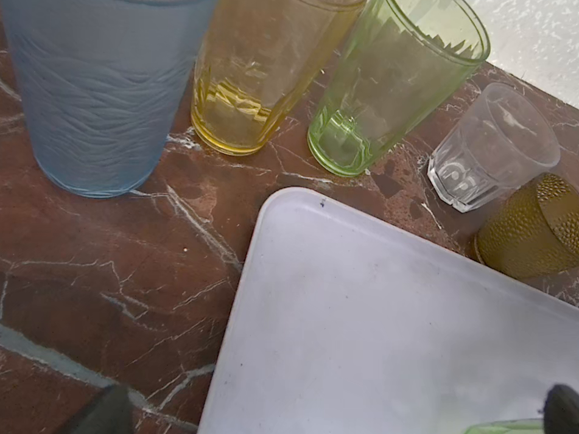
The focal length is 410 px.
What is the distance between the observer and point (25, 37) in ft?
0.529

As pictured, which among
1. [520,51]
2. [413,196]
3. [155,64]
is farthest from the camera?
[520,51]

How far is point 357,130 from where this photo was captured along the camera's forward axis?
0.289 m

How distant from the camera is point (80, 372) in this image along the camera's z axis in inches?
8.49

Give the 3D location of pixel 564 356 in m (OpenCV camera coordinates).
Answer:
(0.240, 0.113, 0.340)

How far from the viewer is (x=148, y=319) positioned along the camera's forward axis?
236 millimetres

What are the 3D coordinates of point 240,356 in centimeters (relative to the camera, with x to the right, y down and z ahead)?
(-2.5, 7.1, 24.1)

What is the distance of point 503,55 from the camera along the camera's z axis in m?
0.581

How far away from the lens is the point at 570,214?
310mm

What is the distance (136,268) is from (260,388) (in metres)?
0.093

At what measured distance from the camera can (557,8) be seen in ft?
1.694

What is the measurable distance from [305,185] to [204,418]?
0.164 meters

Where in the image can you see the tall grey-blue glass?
(100, 35)

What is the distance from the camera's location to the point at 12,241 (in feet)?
0.753

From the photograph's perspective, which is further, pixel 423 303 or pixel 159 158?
pixel 423 303

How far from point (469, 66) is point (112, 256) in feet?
0.751

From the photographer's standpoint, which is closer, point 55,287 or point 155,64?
point 155,64

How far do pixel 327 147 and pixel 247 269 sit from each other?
117 millimetres
